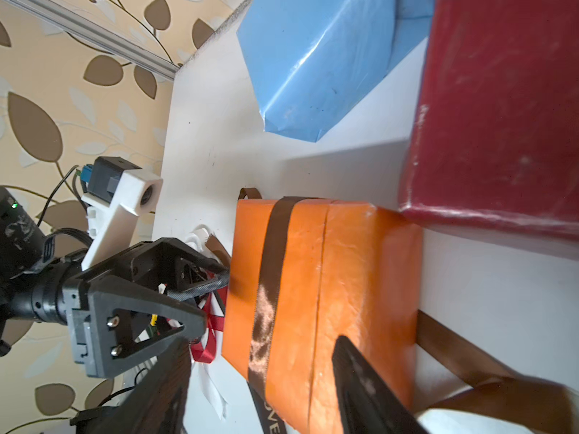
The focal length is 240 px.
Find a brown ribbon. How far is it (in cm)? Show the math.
Position in the image: (277, 228)
Endpoints: (250, 385), (290, 197)
Size in pixels = √((290 - 250)² + (385 - 197)²) = 192 px
Actual size ≈ 13.5 cm
Distance = focal length · actual size / size in pixels = 240 · 13.5 / 192 = 16.9 cm
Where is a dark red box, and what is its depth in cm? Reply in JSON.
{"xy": [502, 166], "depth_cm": 9.3}
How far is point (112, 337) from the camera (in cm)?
18.3
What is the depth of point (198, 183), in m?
0.464
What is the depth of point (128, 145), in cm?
73.1
